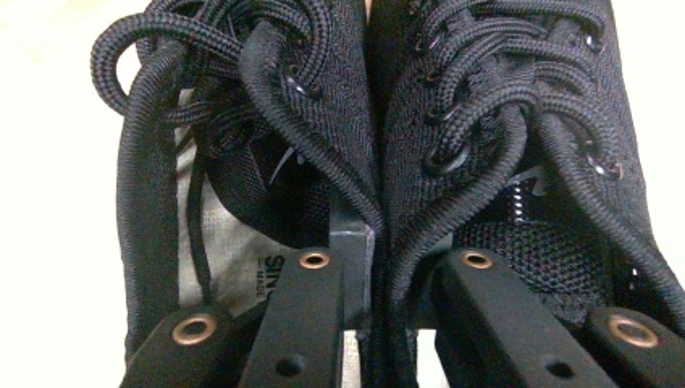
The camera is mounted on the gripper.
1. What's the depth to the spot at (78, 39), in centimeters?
18.4cm
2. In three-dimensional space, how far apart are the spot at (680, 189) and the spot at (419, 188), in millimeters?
174mm
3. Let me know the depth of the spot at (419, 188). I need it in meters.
0.082m
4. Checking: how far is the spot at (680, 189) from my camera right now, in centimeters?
17.2cm
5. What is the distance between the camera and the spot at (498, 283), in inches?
2.6in
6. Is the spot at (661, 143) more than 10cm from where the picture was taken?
yep
